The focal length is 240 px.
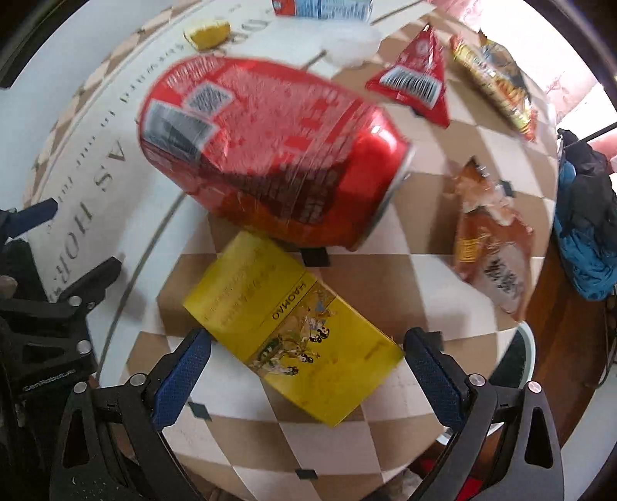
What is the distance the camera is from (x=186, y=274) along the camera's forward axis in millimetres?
135

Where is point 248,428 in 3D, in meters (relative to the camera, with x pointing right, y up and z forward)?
(-0.038, -0.110, 0.126)

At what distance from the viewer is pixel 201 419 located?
0.127 m

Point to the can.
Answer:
(266, 150)

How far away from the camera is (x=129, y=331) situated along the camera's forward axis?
0.437 feet

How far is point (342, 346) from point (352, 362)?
0.010m

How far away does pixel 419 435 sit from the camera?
0.395 ft

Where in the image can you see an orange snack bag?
(490,239)

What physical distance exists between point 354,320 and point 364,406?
2.45 inches

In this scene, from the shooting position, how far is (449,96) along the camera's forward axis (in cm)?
13.6

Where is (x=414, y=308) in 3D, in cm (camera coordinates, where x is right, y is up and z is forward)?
(6.3, -2.7, 12.7)

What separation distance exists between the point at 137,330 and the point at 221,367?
69mm

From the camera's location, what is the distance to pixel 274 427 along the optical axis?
0.125 meters

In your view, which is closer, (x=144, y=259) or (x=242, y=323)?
(x=242, y=323)

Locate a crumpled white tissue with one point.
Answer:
(347, 42)

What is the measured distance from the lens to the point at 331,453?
0.122 metres

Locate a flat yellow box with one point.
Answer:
(297, 331)

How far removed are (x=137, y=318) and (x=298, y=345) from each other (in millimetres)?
118

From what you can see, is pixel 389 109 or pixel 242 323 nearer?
pixel 242 323

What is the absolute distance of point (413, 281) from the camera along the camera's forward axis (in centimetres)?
12.8

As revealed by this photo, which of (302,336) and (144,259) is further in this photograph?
(144,259)

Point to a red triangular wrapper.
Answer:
(417, 83)
